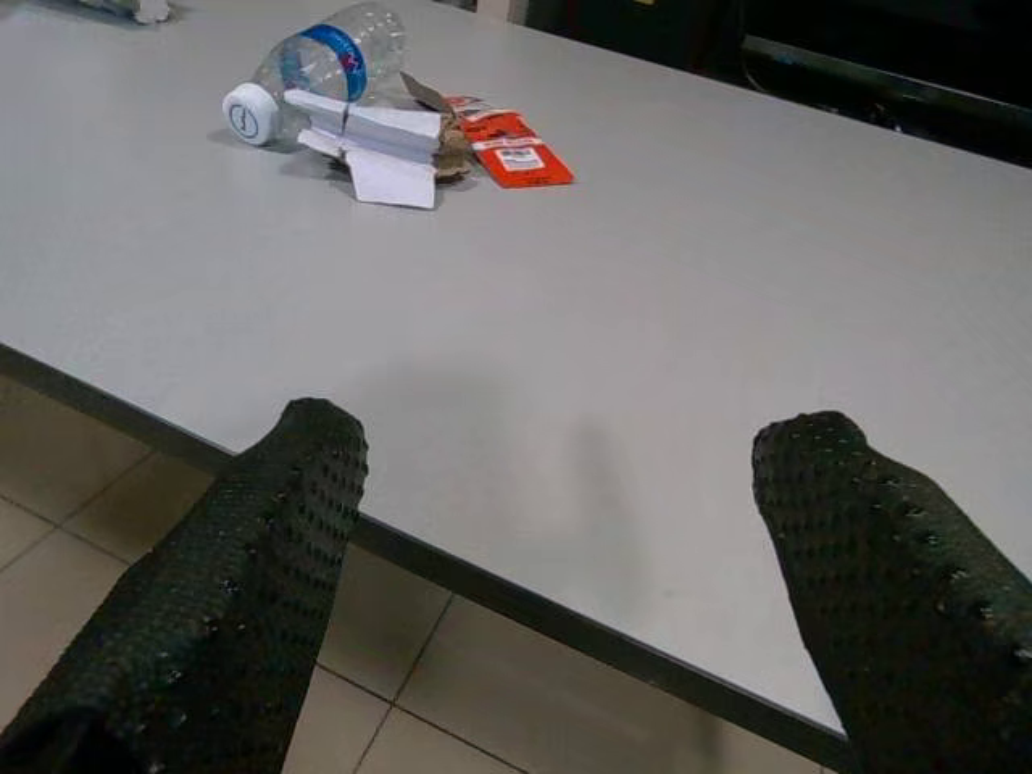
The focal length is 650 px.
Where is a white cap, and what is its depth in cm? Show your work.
Pixel: (249, 105)
Edge pixels: (234, 129), (271, 98)
Span in the image = sqrt((271 - 234)^2 + (129 - 98)^2) = 48 px
True span: about 2.8 cm
Depth = focal length * true span / span in the image = 650 * 2.8 / 48 = 37.9 cm
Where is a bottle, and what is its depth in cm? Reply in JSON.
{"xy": [334, 60], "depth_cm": 41.4}
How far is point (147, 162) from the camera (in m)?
0.365
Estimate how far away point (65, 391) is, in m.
0.233
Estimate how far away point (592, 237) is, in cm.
38.6
